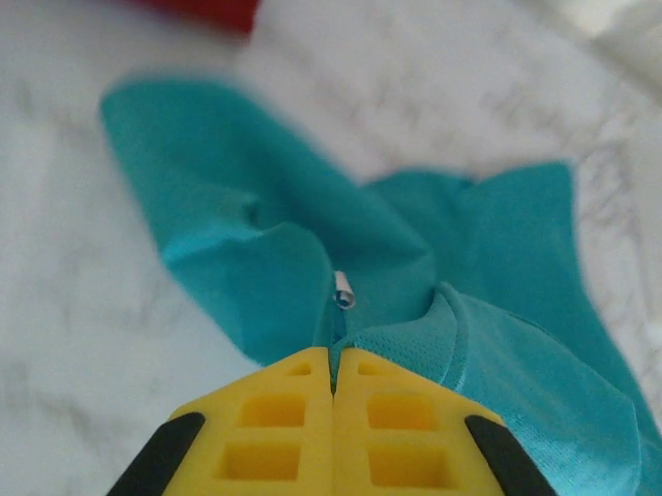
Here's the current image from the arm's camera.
1. Distance, pixel (33, 245) to pixel (583, 61) (mm)? Digits only.
674
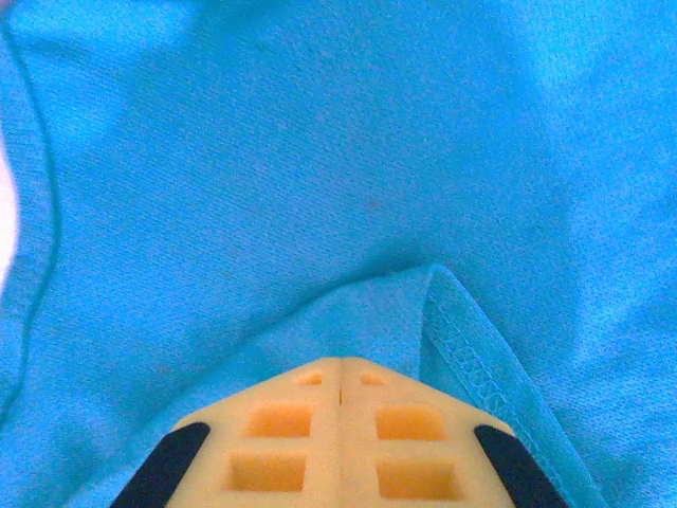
2. Distance, the teal t-shirt at (318, 159) to pixel (280, 319) (mm)? Digits only.
45
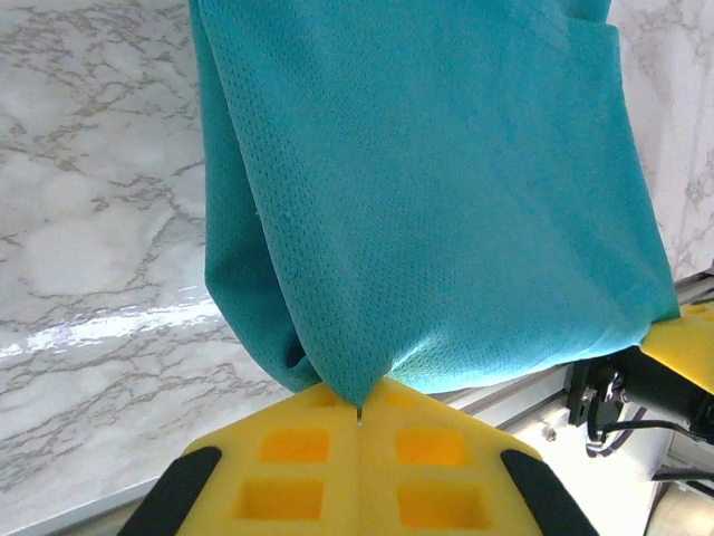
3. Distance, the teal cloth at (424, 202) to pixel (491, 82) (mm)? Digits only.
80
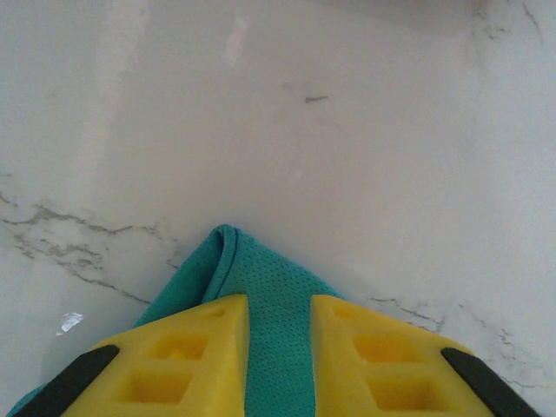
4. Distance, pixel (122, 67) to the marble table at (348, 130) (mm)? Digits only.
58
